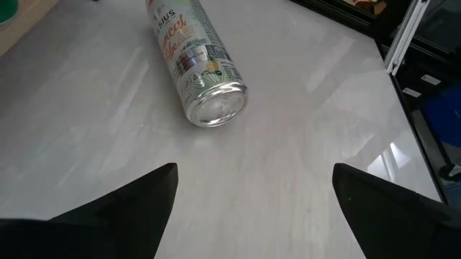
Question: How far should the hand move laterally to line up with the can at pixel <204, 72>?
Answer: left: 33 millimetres

Question: In the direction the gripper is pointing, how far off is the can at pixel <204, 72>?
Answer: 90 millimetres

Question: In the picture from the camera on the wrist, what's the up/down difference between the can at pixel <204, 72> and the gripper's direction line?
Answer: up: 37 millimetres

